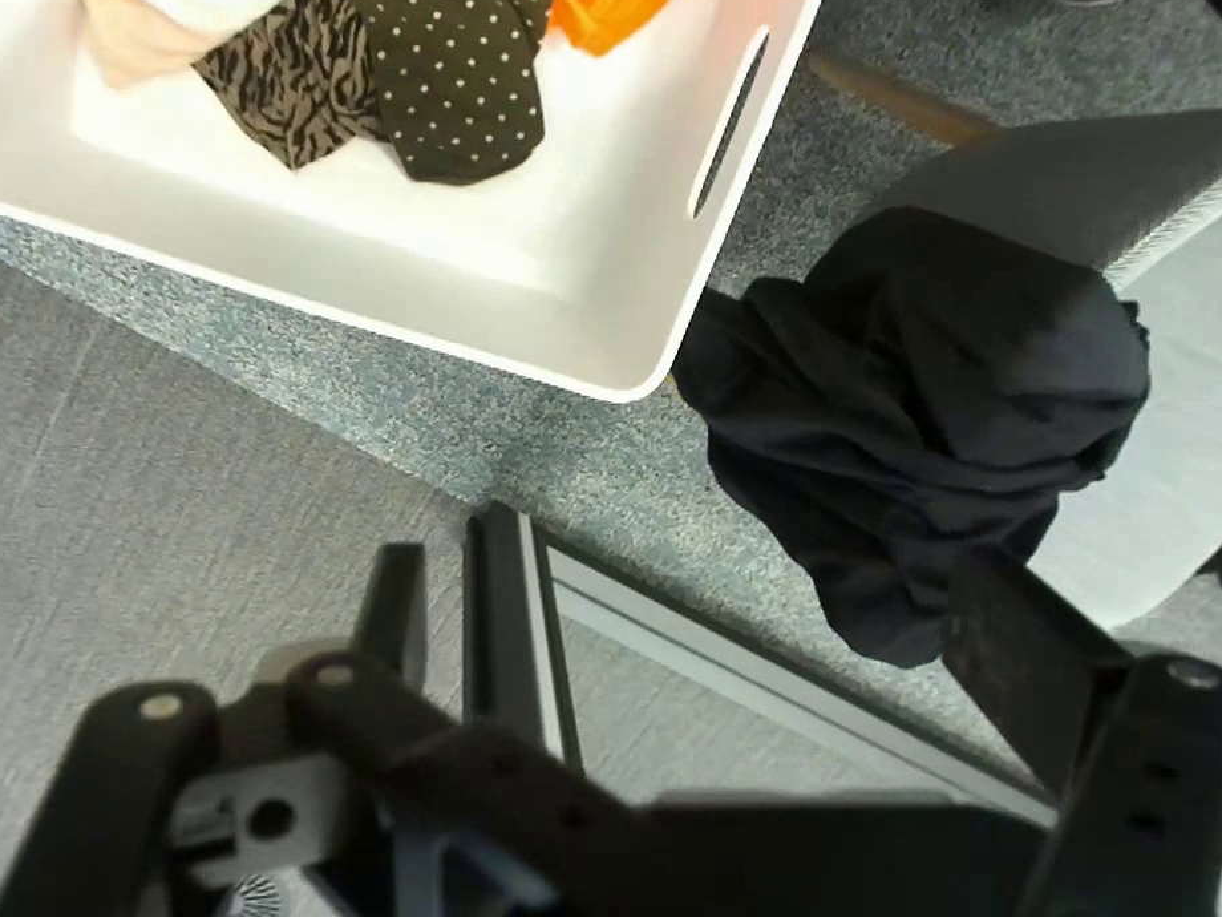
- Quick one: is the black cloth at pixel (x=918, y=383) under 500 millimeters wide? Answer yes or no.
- Yes
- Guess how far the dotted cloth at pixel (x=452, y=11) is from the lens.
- 519 millimeters
